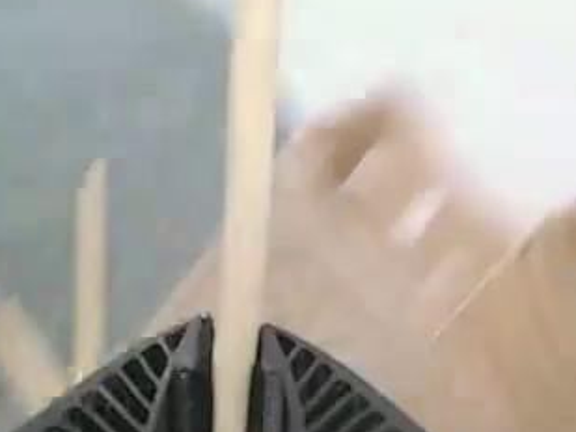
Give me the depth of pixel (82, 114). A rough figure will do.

46 centimeters

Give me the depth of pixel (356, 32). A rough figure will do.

48 centimeters

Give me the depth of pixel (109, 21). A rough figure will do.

53 centimeters

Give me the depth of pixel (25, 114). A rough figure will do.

44 centimeters

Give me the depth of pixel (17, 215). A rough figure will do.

40 centimeters

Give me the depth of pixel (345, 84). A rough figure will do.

50 centimeters

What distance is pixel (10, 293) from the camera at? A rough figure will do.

37 centimeters

